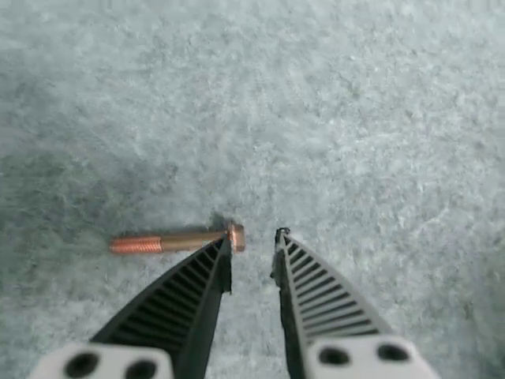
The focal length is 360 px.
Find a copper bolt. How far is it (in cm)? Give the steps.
Position in the image: (181, 241)
Endpoints: (113, 240), (244, 238)
Apparent size = sqrt((244 - 113)**2 + (240 - 238)**2) = 131 px
Real size ~ 7.4 cm
Depth = focal length * real size / apparent size = 360 * 7.4 / 131 = 20.3 cm
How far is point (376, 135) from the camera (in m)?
0.244
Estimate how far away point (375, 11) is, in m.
0.278
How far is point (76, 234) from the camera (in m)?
0.203
